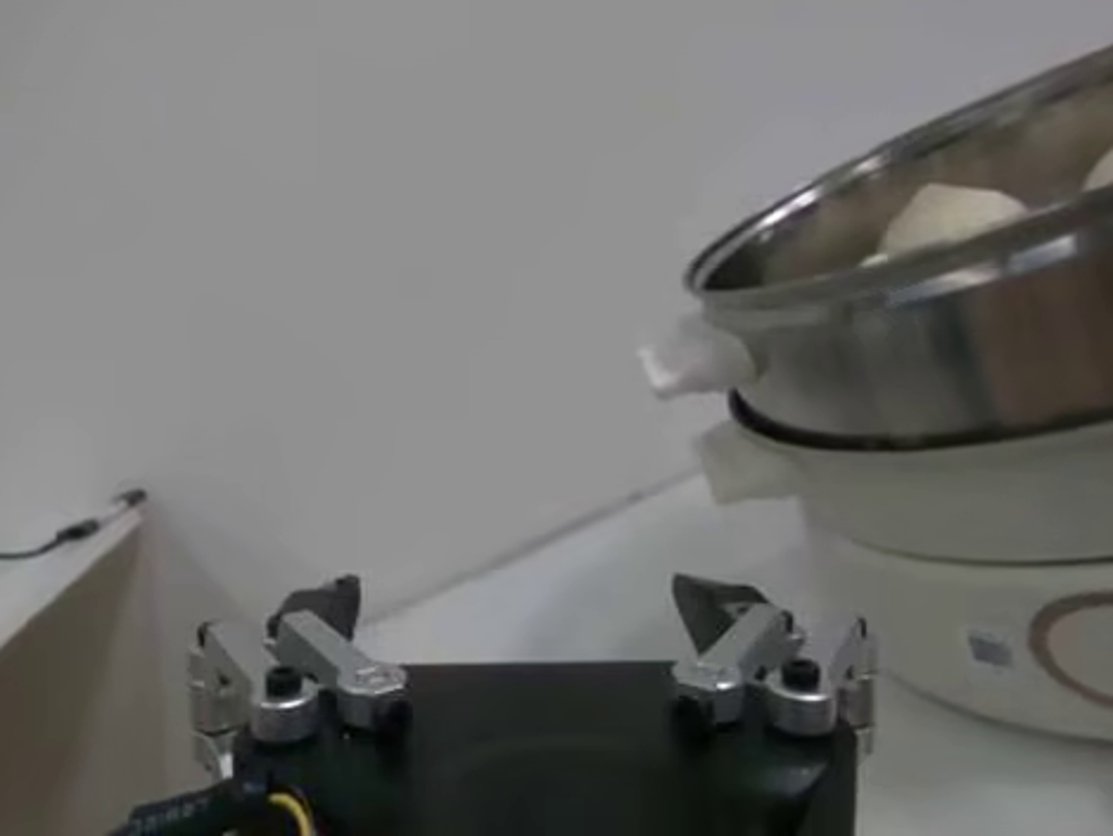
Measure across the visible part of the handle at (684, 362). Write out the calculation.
Actual size: about 4.5 cm
Edge pixels: (649, 378), (739, 339)
Apparent size = sqrt((739 - 649)^2 + (378 - 339)^2) = 98 px
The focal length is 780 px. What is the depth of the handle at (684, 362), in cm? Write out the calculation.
Depth = focal length * actual size / apparent size = 780 * 4.5 / 98 = 35.8 cm
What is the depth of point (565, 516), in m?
0.74
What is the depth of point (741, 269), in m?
0.45
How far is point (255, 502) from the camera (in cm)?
74.1
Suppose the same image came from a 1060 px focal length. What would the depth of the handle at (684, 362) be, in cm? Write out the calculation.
Depth = focal length * actual size / apparent size = 1060 * 4.5 / 98 = 48.7 cm
